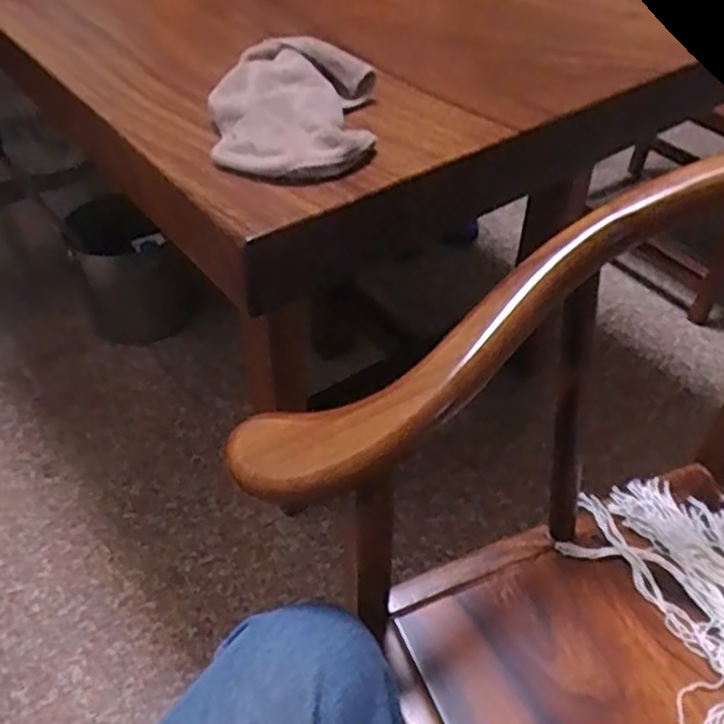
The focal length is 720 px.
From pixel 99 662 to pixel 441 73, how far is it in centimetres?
95.8

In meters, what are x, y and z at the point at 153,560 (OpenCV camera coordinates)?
(-0.353, 0.336, 1.223)

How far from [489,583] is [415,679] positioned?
0.108m

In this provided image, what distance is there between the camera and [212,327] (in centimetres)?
168.2

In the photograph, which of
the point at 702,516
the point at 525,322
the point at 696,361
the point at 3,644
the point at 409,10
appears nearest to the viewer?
the point at 525,322

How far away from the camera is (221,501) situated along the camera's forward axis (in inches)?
51.90

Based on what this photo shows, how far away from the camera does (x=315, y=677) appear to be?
45.1 cm

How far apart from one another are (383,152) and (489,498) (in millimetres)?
881

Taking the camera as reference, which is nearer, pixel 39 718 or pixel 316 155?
pixel 316 155

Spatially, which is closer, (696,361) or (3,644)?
(3,644)

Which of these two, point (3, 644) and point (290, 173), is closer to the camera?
point (290, 173)

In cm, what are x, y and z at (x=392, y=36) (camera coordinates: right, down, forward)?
(3.0, -31.9, 70.7)

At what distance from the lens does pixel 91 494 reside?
138.1 cm

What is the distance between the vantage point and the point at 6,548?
4.236 feet

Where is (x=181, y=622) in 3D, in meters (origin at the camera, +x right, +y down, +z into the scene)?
(-0.285, 0.411, 1.139)

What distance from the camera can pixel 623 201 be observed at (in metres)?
0.512

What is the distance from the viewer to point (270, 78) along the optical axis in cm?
56.3

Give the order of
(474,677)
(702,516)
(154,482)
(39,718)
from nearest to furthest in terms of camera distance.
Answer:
(474,677), (702,516), (39,718), (154,482)

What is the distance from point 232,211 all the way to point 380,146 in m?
0.129

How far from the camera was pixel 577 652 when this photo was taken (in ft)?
2.011

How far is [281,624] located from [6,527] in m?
1.044

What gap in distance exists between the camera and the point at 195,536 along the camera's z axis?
1.262 m

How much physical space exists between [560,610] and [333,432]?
1.023 ft
